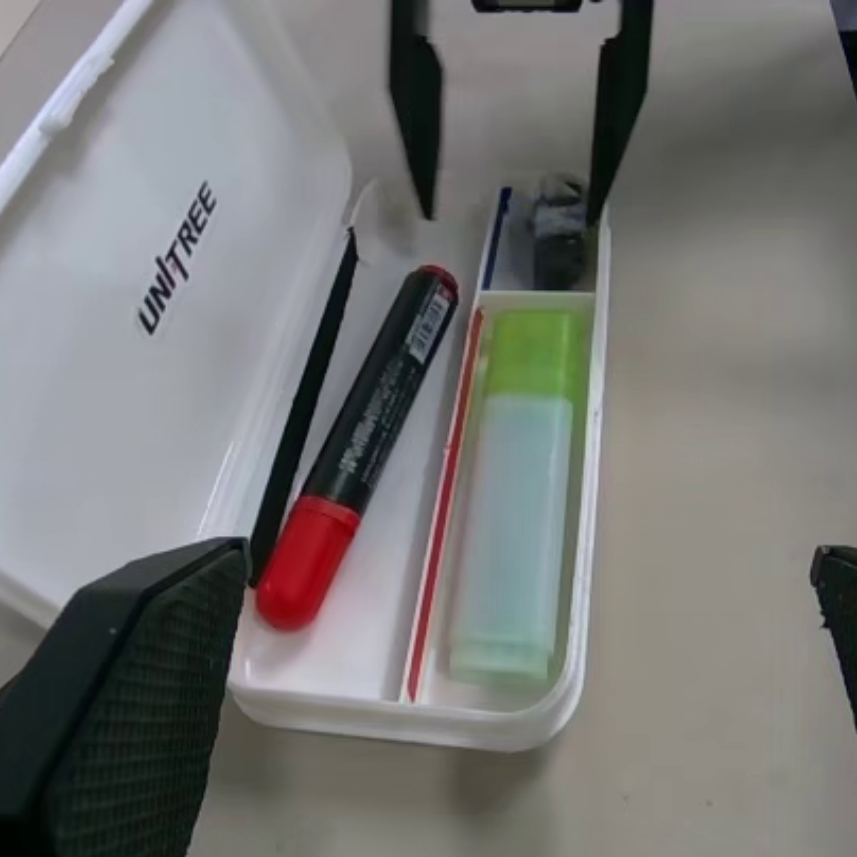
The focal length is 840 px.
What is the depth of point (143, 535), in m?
0.18
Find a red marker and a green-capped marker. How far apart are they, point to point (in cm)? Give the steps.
Red marker: at (357, 444), depth: about 22.3 cm
Green-capped marker: at (512, 491), depth: about 21.9 cm
Offset across the image: about 4.3 cm
Depth offset = 22.3 - 21.9 = 0.4 cm
Total distance = sqrt(offset across the image^2 + depth offset^2) = sqrt(4.3^2 + 0.4^2) = 4.3 cm
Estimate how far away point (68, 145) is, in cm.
17.4
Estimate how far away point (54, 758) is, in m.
0.06
